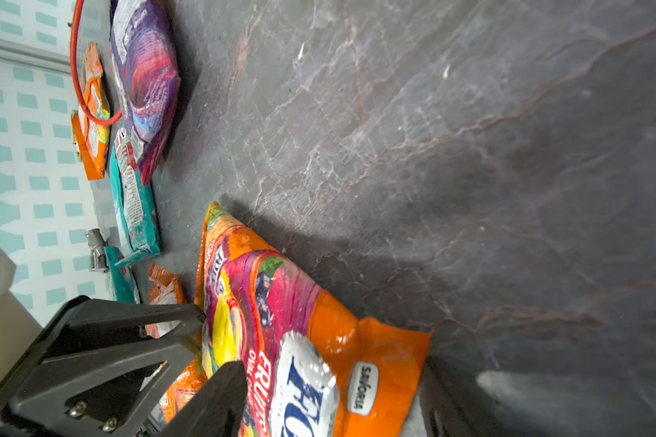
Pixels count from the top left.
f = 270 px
**To open up space between the gripper and the purple bag at (148,80), which way should the gripper move sideways?**
right

**Vertically in the image, from the purple bag at (148,80) to the teal bag at (132,196): up or down?**
down

**which way do i move the gripper sideways to get away from the teal bag at (132,196)?**
right

**If someone dragged the purple bag at (148,80) to the teal bag at (132,196), would that drag bring the object closer to the camera or farther from it?**
farther

